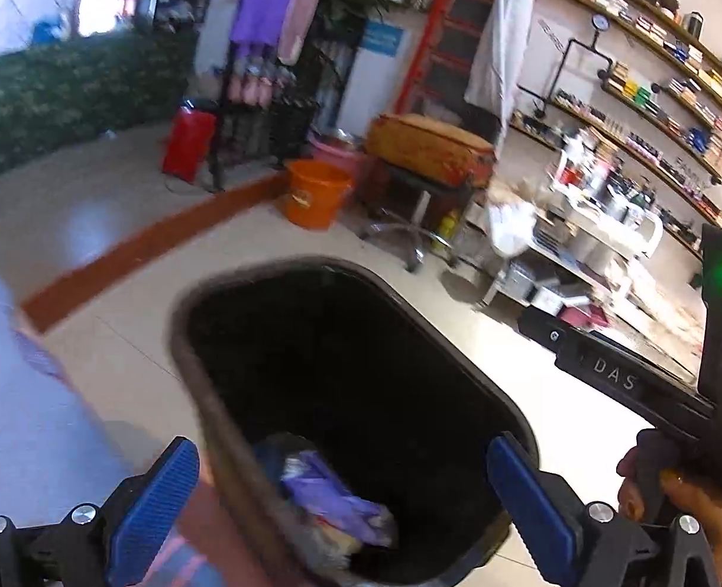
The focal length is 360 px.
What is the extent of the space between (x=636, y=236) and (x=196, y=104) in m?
2.02

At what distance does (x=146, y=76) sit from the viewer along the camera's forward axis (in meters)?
1.89

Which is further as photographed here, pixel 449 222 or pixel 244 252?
pixel 449 222

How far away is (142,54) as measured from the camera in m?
1.75

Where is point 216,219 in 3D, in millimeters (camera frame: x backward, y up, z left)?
(-1490, 338, 628)

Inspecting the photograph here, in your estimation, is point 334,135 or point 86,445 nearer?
point 86,445

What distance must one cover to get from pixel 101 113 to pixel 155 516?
262.9 cm

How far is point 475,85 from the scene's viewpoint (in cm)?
156.3

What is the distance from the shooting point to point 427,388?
1.114ft

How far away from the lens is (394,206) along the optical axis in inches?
79.31

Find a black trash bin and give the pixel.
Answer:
[236,410]

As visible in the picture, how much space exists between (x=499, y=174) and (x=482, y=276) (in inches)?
24.25

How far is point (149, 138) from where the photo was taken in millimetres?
1887

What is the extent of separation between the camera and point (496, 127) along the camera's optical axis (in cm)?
156.0

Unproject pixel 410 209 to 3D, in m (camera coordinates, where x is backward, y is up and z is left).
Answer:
(-1.985, 0.472, -0.277)

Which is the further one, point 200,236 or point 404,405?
point 200,236

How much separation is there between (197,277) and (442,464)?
1.14 metres

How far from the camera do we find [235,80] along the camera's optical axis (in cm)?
121.9
